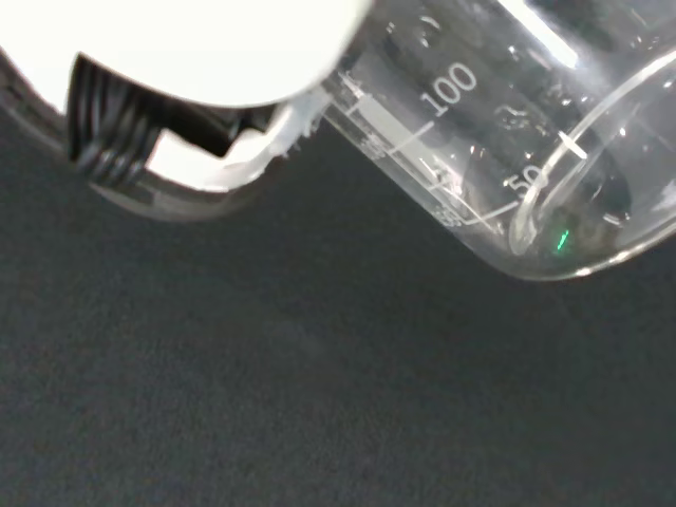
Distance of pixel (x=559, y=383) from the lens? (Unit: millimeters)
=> 236
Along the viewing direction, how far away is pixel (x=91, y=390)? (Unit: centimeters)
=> 23.5
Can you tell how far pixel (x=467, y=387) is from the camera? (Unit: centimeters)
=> 23.6
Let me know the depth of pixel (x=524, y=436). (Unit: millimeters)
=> 235
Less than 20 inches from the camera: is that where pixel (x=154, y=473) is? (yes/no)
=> yes
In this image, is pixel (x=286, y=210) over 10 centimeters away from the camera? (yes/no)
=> yes
